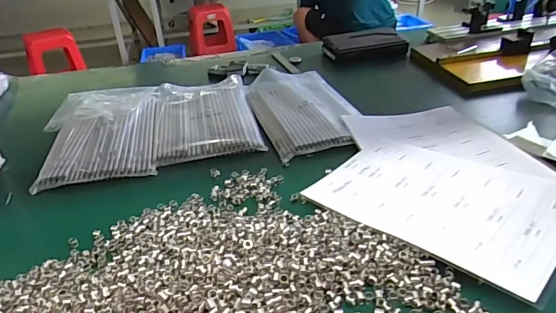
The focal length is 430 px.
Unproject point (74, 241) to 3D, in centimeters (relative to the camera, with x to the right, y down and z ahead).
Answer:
(-26.2, 10.9, 55.4)

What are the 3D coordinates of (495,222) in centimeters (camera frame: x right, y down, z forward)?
(25.9, 7.8, 51.4)

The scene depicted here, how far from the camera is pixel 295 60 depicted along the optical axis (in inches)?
44.40

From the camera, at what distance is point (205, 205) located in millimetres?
600

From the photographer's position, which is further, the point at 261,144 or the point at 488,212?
the point at 261,144

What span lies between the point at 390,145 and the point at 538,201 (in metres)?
0.228

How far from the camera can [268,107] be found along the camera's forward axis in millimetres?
852

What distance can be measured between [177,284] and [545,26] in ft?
4.015

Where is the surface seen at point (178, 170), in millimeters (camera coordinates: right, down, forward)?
(-161, 23, 694)

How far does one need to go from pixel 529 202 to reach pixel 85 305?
52.6 centimetres

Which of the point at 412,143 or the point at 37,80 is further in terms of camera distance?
the point at 37,80

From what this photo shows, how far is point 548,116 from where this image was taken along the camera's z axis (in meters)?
0.847

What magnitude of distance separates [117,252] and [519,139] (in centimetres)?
61.2

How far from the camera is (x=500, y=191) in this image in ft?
1.832

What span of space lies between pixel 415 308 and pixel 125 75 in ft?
3.134

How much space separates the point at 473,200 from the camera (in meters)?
0.550

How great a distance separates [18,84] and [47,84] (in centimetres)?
8.4

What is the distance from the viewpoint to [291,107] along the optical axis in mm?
836

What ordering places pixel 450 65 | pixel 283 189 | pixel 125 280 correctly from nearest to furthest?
pixel 125 280 → pixel 283 189 → pixel 450 65

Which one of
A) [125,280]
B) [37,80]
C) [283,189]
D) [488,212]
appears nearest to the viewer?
[125,280]

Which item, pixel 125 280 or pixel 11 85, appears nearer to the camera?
pixel 125 280

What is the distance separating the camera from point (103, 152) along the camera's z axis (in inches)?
28.23

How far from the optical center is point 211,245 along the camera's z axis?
0.505m
